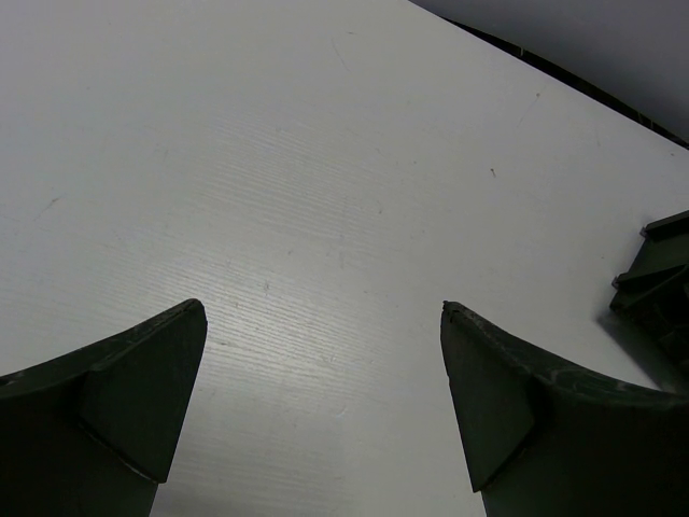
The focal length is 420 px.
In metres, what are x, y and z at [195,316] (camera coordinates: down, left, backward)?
(0.017, 0.046, -0.137)

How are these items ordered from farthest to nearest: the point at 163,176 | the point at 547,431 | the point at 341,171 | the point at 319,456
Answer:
the point at 341,171 → the point at 163,176 → the point at 319,456 → the point at 547,431

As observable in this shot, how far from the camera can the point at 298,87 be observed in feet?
1.23

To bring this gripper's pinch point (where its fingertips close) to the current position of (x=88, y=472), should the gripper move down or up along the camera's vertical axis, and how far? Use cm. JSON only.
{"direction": "down", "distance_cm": 2.4}

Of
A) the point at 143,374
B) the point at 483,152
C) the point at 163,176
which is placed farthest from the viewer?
the point at 483,152

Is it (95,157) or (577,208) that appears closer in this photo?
(95,157)

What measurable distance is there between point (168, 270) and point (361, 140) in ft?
0.66

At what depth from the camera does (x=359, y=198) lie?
363 millimetres

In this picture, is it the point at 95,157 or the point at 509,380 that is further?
the point at 95,157

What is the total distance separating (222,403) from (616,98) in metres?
0.62

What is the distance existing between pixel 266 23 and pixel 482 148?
241 mm

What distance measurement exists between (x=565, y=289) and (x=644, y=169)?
228 mm

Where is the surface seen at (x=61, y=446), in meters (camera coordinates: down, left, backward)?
(0.032, 0.047, -0.072)

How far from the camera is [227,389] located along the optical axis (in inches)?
11.22

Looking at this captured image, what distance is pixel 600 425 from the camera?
2.32 inches

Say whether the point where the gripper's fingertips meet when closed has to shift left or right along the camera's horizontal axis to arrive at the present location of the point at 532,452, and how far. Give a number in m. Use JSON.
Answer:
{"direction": "right", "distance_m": 0.043}

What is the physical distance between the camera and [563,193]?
1.477ft

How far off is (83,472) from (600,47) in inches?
25.15

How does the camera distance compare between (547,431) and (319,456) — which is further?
(319,456)

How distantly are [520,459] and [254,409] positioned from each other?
230mm

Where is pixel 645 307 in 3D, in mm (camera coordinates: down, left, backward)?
(41, -285, -386)

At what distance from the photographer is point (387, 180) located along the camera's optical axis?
37.8cm

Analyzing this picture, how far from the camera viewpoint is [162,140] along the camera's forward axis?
1.050 feet

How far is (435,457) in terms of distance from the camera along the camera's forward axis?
1.047 feet

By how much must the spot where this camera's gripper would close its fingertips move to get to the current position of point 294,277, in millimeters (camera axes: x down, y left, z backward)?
(-5, 27, -174)

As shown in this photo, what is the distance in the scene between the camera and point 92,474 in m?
0.08

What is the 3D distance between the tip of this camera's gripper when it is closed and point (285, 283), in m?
0.17
